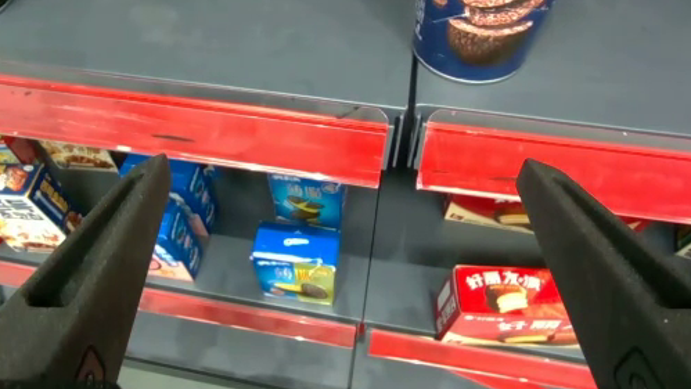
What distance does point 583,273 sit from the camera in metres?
0.100

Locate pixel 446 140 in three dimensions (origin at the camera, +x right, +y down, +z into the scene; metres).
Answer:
(0.056, -0.030, 0.255)

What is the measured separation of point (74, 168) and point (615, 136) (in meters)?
0.701

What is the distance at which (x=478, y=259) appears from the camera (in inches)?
24.99

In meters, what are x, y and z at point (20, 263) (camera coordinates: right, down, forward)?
(-0.475, 0.102, 0.625)

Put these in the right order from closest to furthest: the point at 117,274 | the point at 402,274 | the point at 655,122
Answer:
1. the point at 117,274
2. the point at 655,122
3. the point at 402,274

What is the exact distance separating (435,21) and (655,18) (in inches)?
6.12

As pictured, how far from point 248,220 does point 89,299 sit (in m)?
0.598

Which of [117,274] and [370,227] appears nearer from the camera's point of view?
[117,274]

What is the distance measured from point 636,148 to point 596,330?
0.191 m

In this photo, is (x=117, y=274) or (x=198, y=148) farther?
(x=198, y=148)

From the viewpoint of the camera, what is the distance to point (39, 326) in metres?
0.067

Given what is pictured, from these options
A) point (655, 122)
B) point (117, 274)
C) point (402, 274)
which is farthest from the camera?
point (402, 274)

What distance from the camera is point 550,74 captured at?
0.265 meters

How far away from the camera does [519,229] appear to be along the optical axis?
653 mm

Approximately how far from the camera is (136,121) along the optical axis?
269 mm

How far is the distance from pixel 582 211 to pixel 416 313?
518mm

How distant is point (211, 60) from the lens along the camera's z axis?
0.272 metres

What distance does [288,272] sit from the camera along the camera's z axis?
0.537 meters

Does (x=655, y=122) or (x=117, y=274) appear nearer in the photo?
(x=117, y=274)

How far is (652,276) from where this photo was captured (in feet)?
0.287

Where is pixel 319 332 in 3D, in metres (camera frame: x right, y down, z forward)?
(-0.037, 0.190, 0.621)

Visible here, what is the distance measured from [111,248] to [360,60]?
21.6 centimetres
